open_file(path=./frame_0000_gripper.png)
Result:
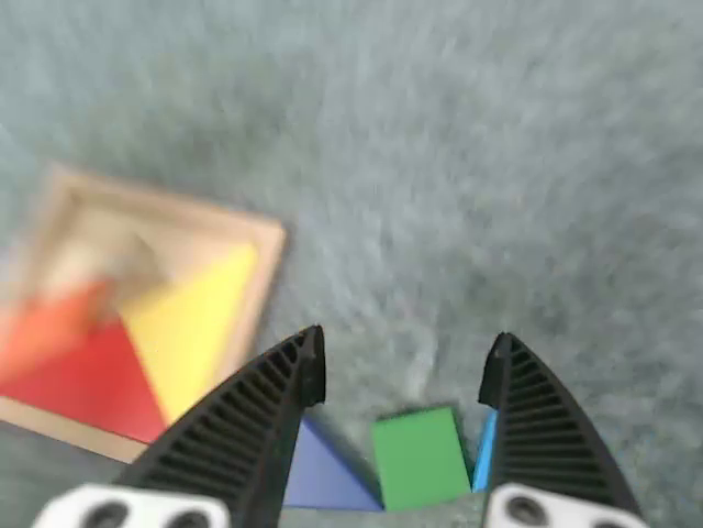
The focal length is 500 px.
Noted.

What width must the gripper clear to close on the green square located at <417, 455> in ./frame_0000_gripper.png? approx. 4.0 centimetres
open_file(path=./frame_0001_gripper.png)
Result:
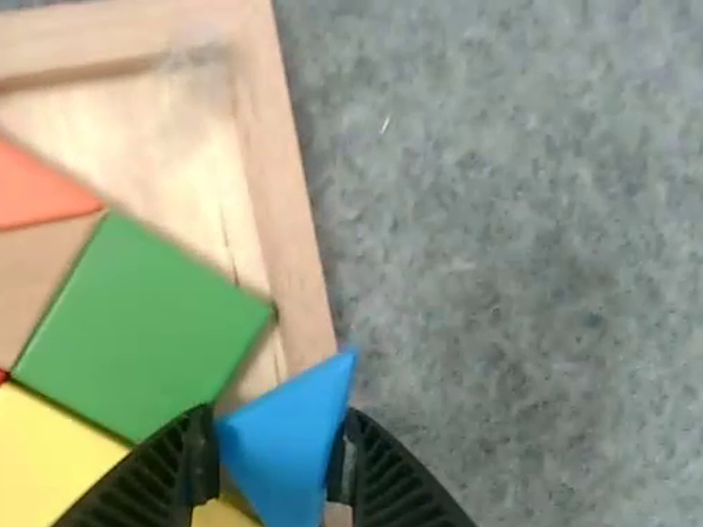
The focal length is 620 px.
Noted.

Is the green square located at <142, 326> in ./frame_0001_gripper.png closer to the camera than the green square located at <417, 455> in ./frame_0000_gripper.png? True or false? true
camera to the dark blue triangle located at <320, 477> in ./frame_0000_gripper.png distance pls approx. 22.4 centimetres
